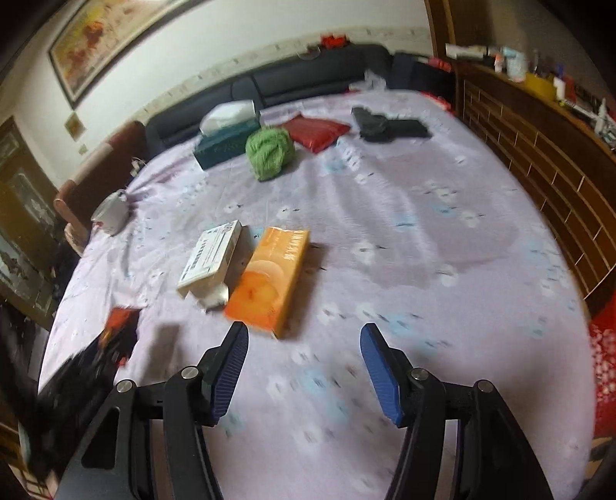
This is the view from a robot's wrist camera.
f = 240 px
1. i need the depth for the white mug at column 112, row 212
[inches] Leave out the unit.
14.7
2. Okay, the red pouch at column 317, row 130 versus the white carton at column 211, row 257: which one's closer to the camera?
white carton
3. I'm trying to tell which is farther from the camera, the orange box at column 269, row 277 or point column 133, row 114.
point column 133, row 114
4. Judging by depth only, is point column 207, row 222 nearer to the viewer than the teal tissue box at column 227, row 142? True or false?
True
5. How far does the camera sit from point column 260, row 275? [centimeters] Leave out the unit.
19.7
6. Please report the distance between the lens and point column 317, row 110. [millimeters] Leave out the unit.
438
